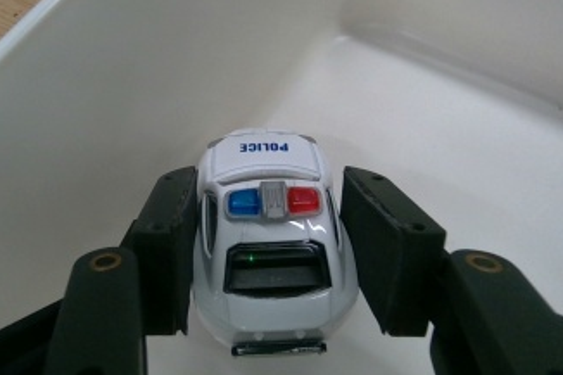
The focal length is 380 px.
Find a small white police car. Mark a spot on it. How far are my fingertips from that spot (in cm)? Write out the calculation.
Where the fingertips would meet: pixel (267, 204), depth ≈ 11.2 cm
Small white police car: pixel (275, 277), depth ≈ 7.8 cm
Forward = object depth - fingertip depth = 7.8 - 11.2 = -3.4 cm
Right of the fingertips ≈ -0.1 cm
Down from the fingertips ≈ 1.3 cm
Total distance = √(forward² + right² + down²) = √((-3.4)² + (-0.1)² + 1.3²) = 3.6 cm
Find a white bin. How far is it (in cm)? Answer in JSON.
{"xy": [430, 66], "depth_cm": 15.7}
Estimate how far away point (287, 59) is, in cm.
15.5
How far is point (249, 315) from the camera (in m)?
0.075
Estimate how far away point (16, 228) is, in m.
0.089
